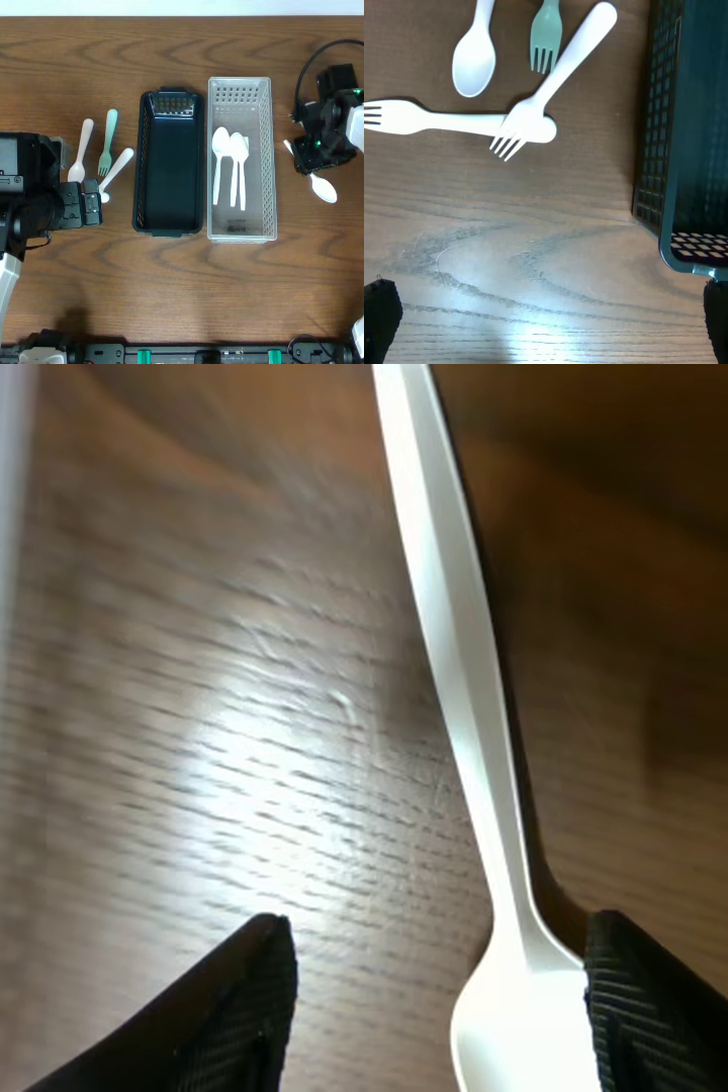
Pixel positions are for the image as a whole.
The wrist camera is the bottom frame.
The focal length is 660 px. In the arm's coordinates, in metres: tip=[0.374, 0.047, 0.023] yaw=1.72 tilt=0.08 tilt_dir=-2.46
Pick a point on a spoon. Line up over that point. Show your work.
Spoon: pixel (451, 711)
Where the gripper would land: (436, 839)
Gap right in the image ≈ 0.002 m
Gap up in the image ≈ 0.027 m
Image right, in the arm's axes = (cos(yaw), sin(yaw)) = (cos(1.72), sin(1.72)) = (-0.149, 0.989)
Image up, in the arm's axes = (-sin(yaw), cos(yaw)) = (-0.989, -0.149)
Move = gap right × image right + gap up × image up = 0.002 × (-0.149, 0.989) + 0.027 × (-0.989, -0.149) = (-0.027, -0.002) m
Goal = tip + move = (0.374, 0.047) + (-0.027, -0.002) = (0.347, 0.045) m
Distance to move = √((-0.027)² + (-0.002)²) = 0.027 m
Already lined up (within 0.02 m)? 0.027 ≥ 0.02, so no
